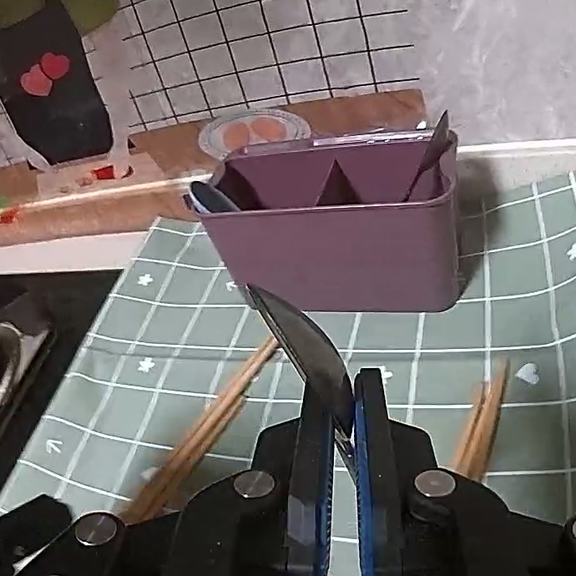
How broad is the purple organizer box? Roughly is fine.
Answer:
I'd estimate 18 cm.
Determine the distance from the purple organizer box at pixel <381, 252> to the dark utensil at pixel <437, 143>. Roughly is fine.
Answer:
Around 9 cm.
